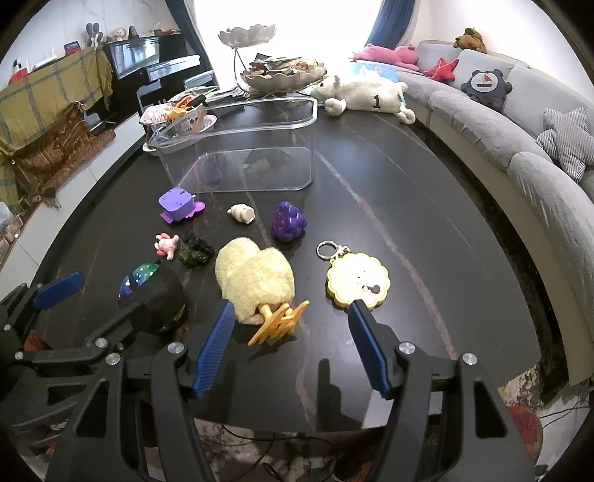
Is the surface at 405,79 in excess of 200 cm from the lens? Answer yes or no.
Answer: no
What's the distance to the surface at 166,233 from the camera position?
Answer: 26.8 cm
Find the depth of the surface at 260,278.
Answer: 14.7 cm
Which is the far one, the surface at 351,196 or the surface at 253,427?
Answer: the surface at 351,196
I'm trying to tell which is farther from the camera, the surface at 311,373 or the surface at 392,229.
Answer: the surface at 392,229
